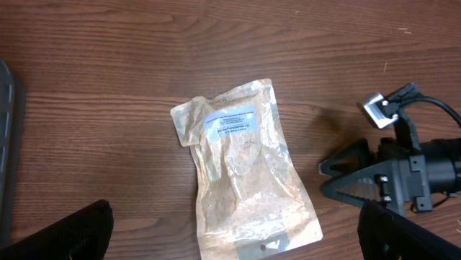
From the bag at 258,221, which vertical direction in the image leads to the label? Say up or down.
up
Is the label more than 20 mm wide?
Yes
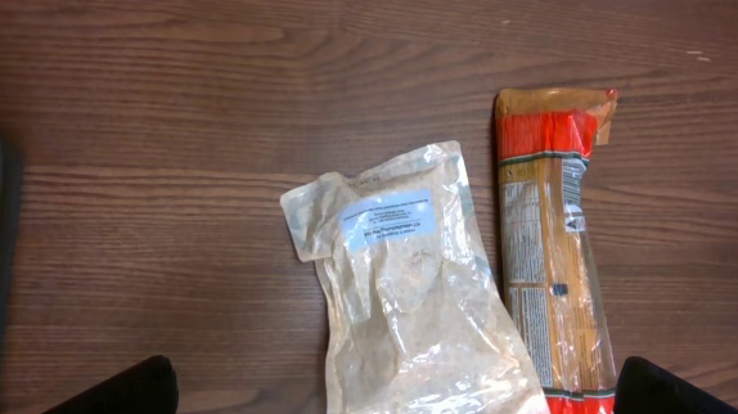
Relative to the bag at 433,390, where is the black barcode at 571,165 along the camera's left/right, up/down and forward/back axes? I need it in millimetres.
right 104, up 162, forward 12
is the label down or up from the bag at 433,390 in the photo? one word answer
up
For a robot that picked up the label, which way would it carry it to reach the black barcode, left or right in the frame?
right
